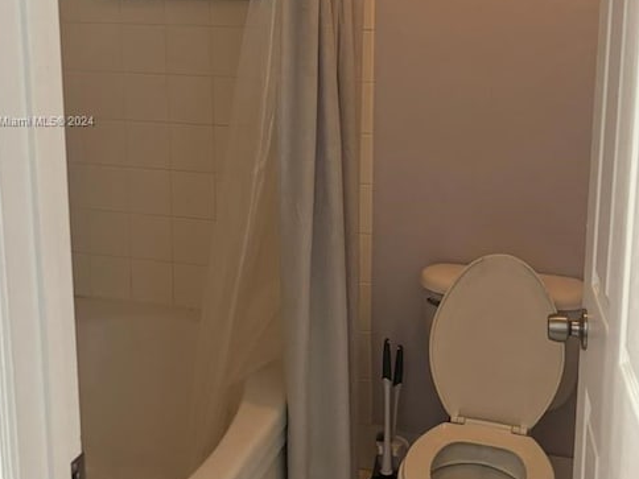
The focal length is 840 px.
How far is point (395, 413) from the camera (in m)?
2.38
